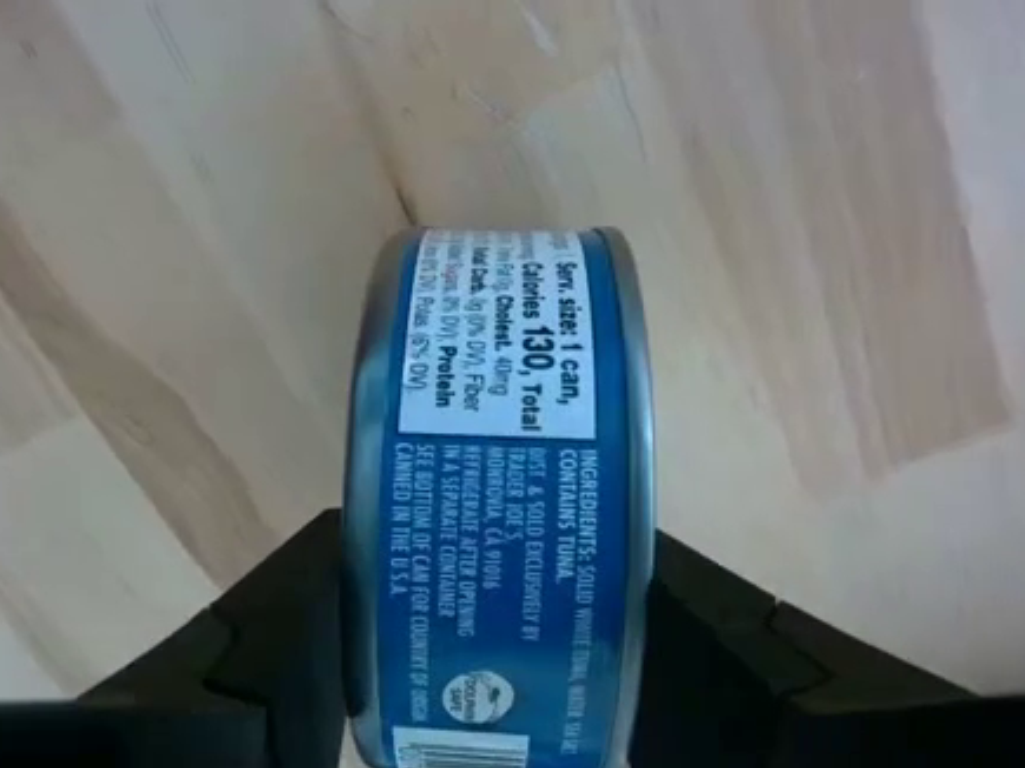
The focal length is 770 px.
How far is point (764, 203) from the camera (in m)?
0.14
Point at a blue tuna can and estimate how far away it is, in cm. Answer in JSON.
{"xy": [493, 493], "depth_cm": 8.0}
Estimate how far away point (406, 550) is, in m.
0.08
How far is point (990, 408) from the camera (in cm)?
15.8
